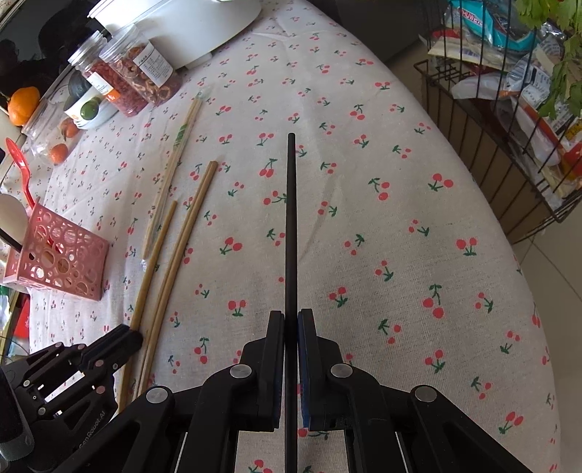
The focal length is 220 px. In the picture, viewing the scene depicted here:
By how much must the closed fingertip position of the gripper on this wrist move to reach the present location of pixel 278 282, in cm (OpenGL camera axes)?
(-1.0, 1.2, -4.0)

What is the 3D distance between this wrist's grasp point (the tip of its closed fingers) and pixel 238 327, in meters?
0.06

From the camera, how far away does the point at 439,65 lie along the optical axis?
0.28m

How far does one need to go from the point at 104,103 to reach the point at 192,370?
413mm

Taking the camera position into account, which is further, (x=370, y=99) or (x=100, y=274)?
(x=100, y=274)

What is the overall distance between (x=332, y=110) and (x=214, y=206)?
0.415 ft

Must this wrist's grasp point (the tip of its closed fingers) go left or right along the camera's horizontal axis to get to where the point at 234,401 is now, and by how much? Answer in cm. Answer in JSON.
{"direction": "left", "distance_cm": 1.8}

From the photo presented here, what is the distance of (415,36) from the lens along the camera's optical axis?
21.49 inches

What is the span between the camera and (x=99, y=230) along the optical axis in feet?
0.85

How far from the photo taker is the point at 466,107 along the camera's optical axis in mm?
271

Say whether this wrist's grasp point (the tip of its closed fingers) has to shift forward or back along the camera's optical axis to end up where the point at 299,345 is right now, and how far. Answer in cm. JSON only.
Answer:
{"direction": "back", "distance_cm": 2.6}

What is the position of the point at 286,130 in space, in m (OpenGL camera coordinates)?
(-0.005, 0.096, -0.212)

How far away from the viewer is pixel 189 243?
20.4cm

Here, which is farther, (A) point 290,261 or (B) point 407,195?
(B) point 407,195

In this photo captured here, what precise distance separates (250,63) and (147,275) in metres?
0.26

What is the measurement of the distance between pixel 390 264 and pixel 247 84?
0.788ft

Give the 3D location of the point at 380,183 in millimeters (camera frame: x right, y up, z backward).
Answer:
(58, 40, -167)

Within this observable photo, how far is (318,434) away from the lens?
0.12 m

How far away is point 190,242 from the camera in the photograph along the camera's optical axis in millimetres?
204

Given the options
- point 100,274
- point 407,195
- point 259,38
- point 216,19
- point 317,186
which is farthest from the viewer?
point 259,38

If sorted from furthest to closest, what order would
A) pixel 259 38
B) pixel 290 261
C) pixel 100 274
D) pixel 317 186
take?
1. pixel 259 38
2. pixel 100 274
3. pixel 317 186
4. pixel 290 261

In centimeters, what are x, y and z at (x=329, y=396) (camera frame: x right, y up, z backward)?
(1.1, -4.6, -7.1)

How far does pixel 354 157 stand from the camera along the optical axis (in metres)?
0.18

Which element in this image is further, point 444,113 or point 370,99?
point 444,113

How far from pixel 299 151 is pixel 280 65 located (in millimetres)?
137

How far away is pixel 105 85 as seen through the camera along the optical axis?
0.26 m

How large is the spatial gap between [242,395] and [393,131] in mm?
190
